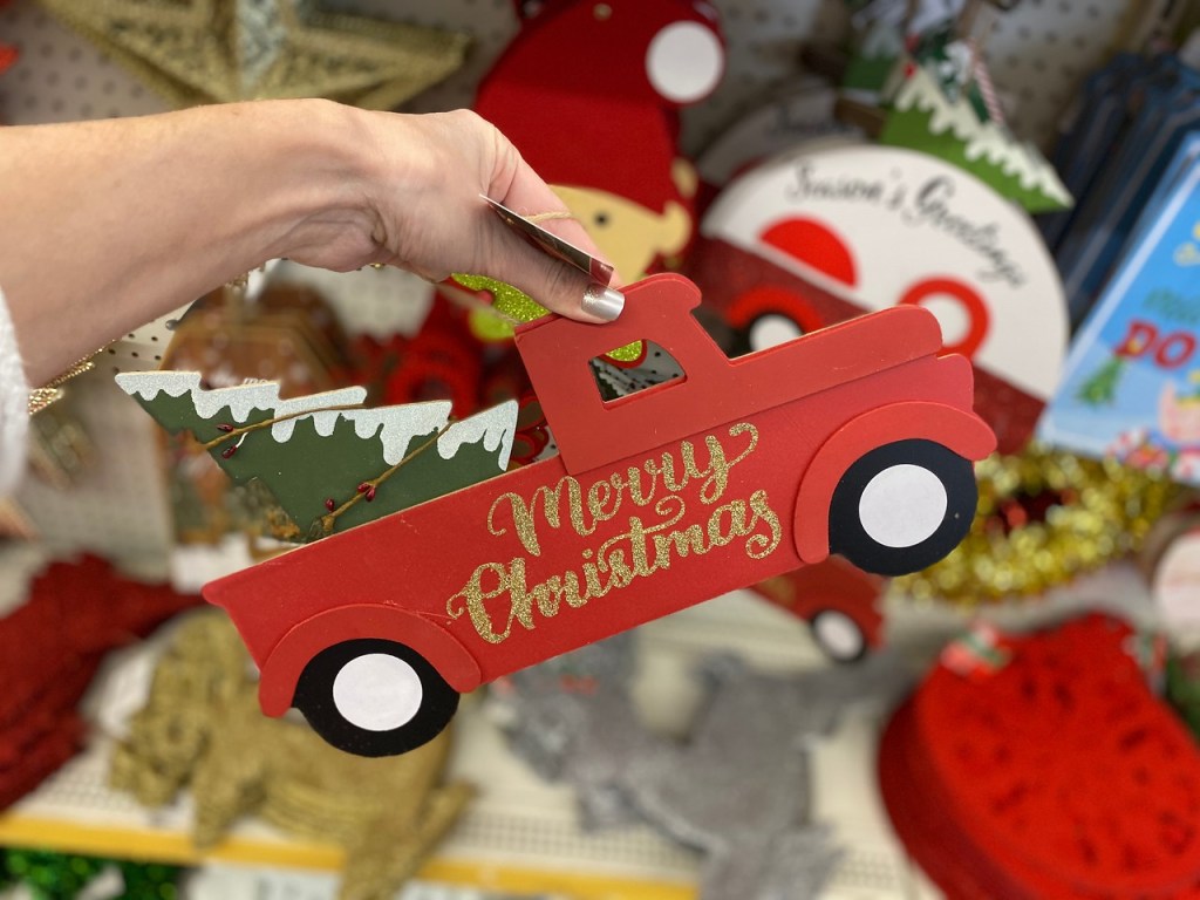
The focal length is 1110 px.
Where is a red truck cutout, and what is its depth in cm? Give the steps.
Position in the image: (624, 515)
Endpoints: (258, 659), (966, 370)
Span in the image = √((966 − 258)² + (659 − 370)²) = 765 px
True span ≈ 30.2 cm
Distance = focal length × true span ÷ span in the image = 1110 × 30.2 ÷ 765 = 43.8 cm
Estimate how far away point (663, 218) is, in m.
0.582
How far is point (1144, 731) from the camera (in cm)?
85.0
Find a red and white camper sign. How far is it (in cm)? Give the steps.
Position in the image: (893, 258)
Endpoints: (716, 200), (1065, 331)
Span in the image = √((1065 − 716)² + (331 − 200)²) = 373 px
True span ≈ 20.4 cm
Distance = focal length × true span ÷ span in the image = 1110 × 20.4 ÷ 373 = 60.7 cm
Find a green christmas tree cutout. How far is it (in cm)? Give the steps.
Position in the image: (329, 444)
Endpoints: (120, 387), (502, 469)
Span in the image = √((502 − 120)² + (469 − 387)²) = 391 px
True span ≈ 14.9 cm
Distance = focal length × true span ÷ span in the image = 1110 × 14.9 ÷ 391 = 42.3 cm
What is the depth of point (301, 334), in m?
0.754
